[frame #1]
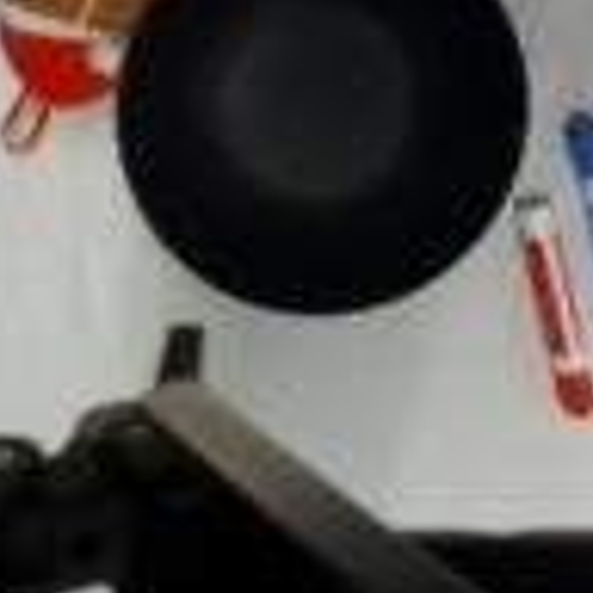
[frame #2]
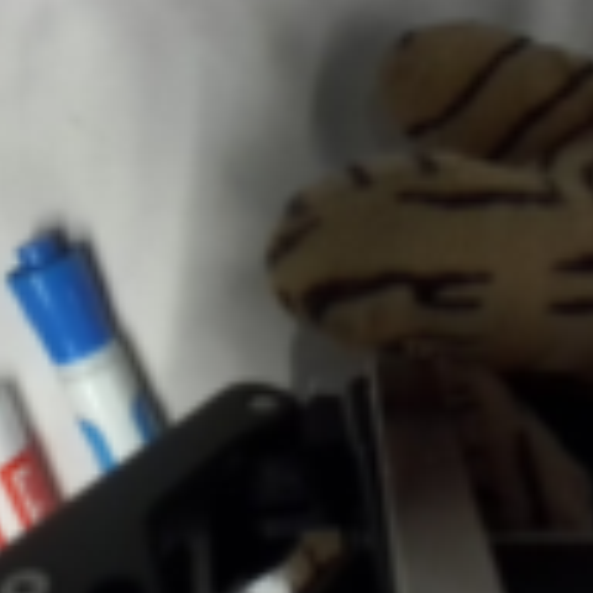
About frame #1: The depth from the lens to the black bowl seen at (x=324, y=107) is 15 inches.
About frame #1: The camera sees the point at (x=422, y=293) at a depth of 16 inches.
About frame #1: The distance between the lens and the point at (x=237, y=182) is 15 inches.
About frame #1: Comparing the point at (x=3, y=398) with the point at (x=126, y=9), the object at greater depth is the point at (x=3, y=398).
